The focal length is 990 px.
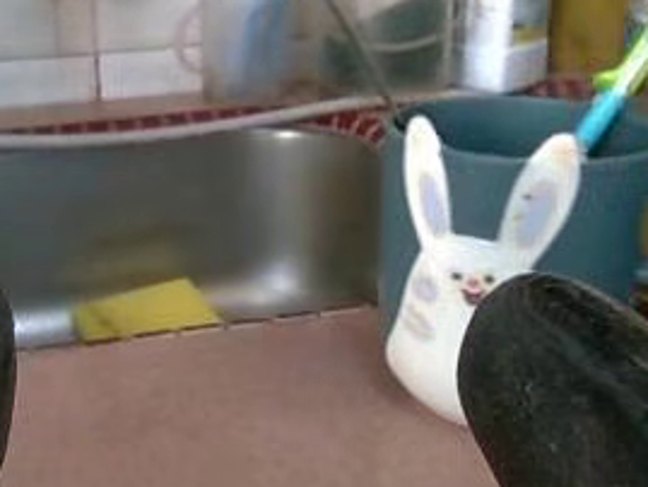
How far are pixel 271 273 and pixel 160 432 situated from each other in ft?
1.397

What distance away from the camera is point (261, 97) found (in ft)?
2.409

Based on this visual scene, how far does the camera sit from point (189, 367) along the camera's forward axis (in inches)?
13.98

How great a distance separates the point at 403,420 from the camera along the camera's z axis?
32.9cm

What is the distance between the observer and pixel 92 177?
2.214 feet

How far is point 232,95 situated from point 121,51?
0.097 meters

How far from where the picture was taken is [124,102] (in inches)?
29.27

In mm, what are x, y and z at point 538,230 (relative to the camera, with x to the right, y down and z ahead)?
(59, -4, 287)

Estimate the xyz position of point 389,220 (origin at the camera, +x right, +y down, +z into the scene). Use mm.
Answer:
(21, -8, 331)

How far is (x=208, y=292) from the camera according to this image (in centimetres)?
73.4

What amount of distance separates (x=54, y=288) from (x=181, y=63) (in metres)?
0.206

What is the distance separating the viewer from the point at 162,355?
364 millimetres

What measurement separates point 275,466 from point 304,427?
24mm

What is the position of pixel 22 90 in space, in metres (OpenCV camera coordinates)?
(-0.233, -0.119, 0.724)

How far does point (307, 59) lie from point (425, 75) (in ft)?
0.287

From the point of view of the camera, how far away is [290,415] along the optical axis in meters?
0.329

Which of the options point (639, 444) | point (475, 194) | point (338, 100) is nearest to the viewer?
point (639, 444)

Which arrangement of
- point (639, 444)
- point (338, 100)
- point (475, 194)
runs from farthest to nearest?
1. point (338, 100)
2. point (475, 194)
3. point (639, 444)

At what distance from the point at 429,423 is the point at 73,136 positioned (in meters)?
0.414

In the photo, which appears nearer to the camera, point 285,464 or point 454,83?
point 285,464

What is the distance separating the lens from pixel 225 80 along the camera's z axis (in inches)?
28.60

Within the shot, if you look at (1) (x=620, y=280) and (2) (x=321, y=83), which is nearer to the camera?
(1) (x=620, y=280)
